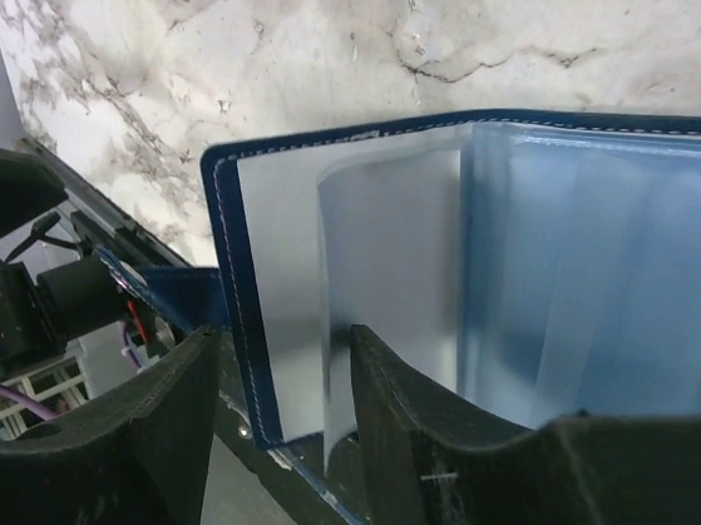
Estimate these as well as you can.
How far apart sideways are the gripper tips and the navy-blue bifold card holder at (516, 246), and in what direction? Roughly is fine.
About 0.07 m to the right, I think.

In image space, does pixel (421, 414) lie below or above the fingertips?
Pixel (421, 414) appears below the fingertips in the photo.

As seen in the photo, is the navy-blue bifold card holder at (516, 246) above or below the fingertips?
In the photo, the navy-blue bifold card holder at (516, 246) is above the fingertips.

